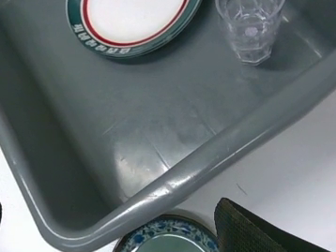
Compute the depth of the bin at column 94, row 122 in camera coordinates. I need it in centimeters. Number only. 50.9
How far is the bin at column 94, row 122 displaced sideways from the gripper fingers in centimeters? left by 3.3
